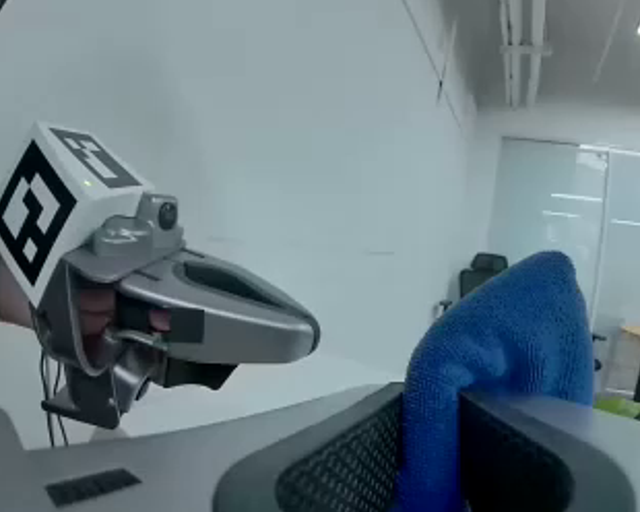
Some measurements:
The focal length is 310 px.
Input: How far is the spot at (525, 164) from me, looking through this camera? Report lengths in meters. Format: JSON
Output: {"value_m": 2.377}
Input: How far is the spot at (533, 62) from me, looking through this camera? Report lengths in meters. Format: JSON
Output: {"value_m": 1.737}
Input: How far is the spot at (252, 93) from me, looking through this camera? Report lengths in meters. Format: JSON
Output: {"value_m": 0.694}
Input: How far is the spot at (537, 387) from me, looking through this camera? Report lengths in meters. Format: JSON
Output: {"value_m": 0.075}
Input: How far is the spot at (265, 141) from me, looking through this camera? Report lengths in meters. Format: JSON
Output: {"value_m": 0.756}
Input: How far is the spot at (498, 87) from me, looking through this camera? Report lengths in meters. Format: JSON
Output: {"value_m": 2.488}
